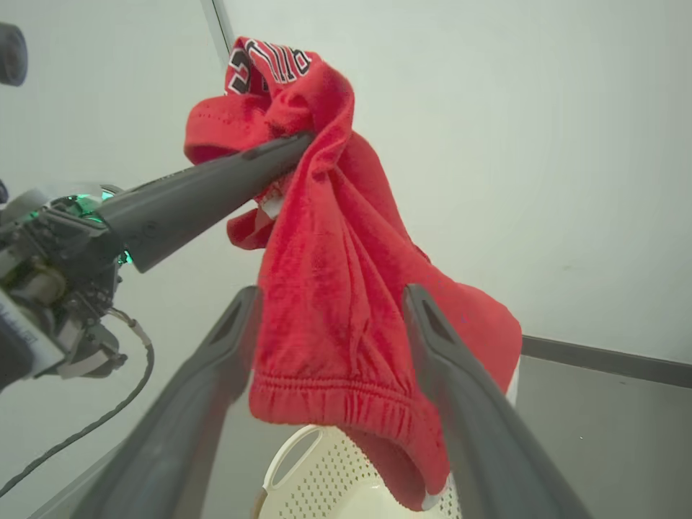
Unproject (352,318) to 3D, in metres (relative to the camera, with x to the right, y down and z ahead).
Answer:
(0.002, 0.022, 0.129)

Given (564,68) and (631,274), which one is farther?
(631,274)

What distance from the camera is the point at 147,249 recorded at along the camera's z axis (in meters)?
0.121

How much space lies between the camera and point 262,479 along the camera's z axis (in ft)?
2.072

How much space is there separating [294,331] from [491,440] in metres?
0.076

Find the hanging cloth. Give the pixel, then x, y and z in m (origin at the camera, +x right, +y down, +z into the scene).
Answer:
[331,287], at (-0.005, 0.010, 0.128)

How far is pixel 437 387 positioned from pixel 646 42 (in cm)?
56.1

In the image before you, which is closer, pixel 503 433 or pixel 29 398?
pixel 503 433

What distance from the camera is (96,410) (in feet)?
2.013

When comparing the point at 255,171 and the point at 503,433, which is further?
the point at 255,171

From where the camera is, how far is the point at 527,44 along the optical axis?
491 millimetres

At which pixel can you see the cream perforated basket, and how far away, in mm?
(318, 479), 493 mm

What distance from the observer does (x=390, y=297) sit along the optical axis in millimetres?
143

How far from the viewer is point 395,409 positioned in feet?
0.420

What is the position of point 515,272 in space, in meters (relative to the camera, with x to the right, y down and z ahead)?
(0.313, 0.024, 0.646)

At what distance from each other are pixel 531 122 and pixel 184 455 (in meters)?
0.608

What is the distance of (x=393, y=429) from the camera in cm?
12.8

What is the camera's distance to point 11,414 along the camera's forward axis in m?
0.509

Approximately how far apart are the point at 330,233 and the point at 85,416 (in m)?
0.716
